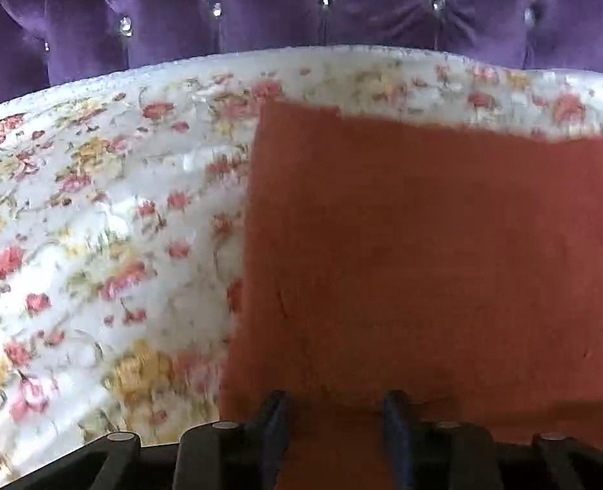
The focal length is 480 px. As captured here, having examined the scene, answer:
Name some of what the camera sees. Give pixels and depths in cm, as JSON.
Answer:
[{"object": "floral bedspread", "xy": [21, 252], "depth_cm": 25.2}, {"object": "pants", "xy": [502, 265], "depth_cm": 19.0}]

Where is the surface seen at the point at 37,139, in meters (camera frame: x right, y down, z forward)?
(-0.221, -0.093, 0.351)

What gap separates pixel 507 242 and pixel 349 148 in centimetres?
9.0

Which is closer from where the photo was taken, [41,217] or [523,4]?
[41,217]

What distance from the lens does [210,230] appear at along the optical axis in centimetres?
24.5

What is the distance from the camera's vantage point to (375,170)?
225 millimetres

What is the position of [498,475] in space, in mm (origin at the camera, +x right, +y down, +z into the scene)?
(35, 41, 73)

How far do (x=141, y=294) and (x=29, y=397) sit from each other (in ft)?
0.238

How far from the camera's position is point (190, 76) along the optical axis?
1.256 ft

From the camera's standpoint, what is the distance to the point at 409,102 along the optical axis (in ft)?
1.070

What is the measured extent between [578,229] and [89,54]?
0.446m

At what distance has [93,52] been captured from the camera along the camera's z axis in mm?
418

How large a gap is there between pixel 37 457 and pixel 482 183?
0.772 feet

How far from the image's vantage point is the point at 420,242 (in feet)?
0.654

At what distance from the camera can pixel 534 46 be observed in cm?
37.4

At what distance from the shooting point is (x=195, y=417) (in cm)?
17.2

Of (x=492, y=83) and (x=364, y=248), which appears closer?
(x=364, y=248)

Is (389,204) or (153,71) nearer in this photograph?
(389,204)
